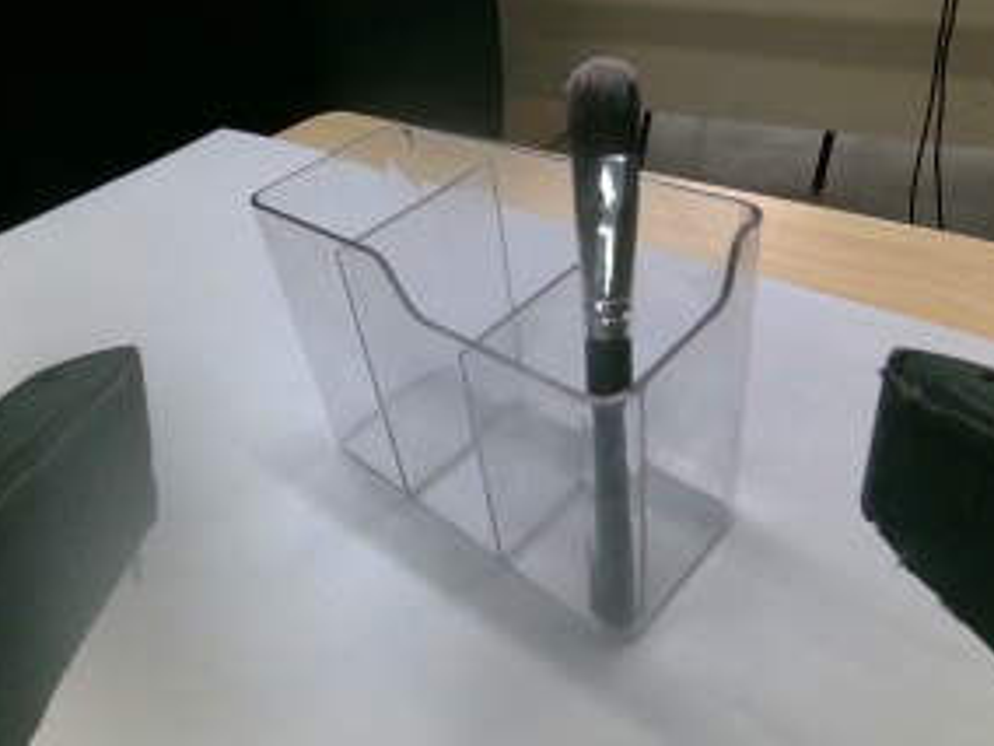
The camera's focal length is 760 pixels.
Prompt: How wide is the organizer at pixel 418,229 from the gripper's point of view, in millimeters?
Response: 129 millimeters

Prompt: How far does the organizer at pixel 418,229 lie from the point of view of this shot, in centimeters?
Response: Approximately 21.1 centimeters.

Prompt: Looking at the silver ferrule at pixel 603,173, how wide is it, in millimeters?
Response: 14 millimeters

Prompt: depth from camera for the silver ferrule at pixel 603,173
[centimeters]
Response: The silver ferrule at pixel 603,173 sits about 18.7 centimeters away.

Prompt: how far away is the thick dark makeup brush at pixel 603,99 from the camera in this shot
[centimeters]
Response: I'd say 18.4 centimeters.

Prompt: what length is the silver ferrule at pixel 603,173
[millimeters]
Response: Approximately 45 millimeters.

